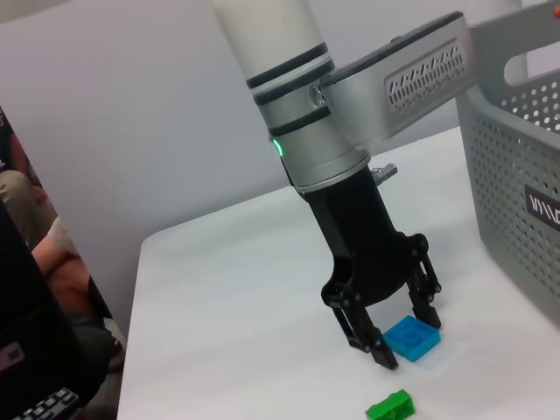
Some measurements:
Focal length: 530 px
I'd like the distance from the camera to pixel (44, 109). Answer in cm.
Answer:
67.2
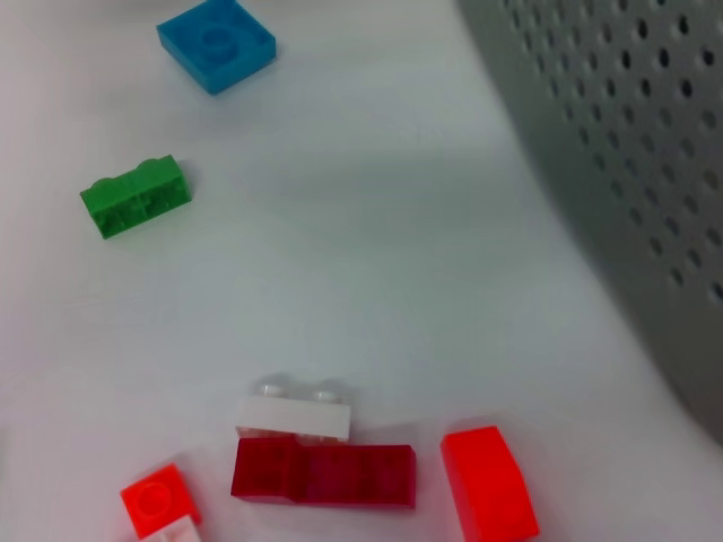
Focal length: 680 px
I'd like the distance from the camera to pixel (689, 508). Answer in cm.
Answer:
19.8
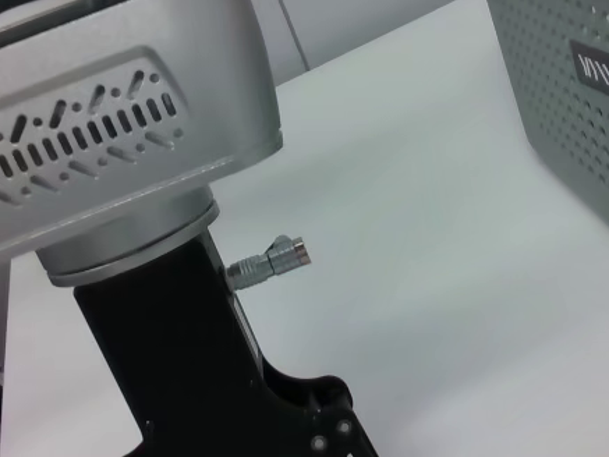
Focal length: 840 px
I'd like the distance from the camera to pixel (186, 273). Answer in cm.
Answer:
25.0
